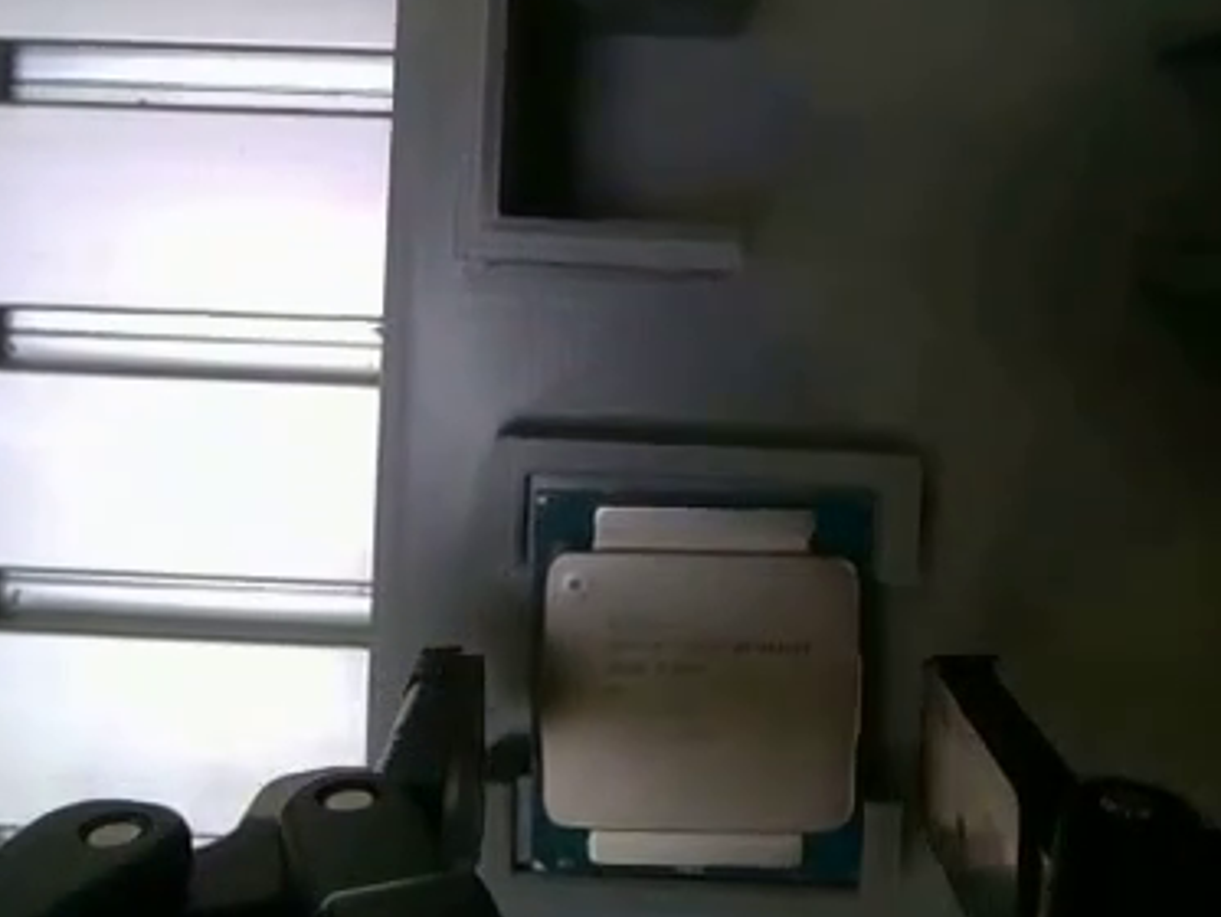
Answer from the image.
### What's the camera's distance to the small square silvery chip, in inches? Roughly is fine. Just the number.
7

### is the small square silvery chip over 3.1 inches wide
no

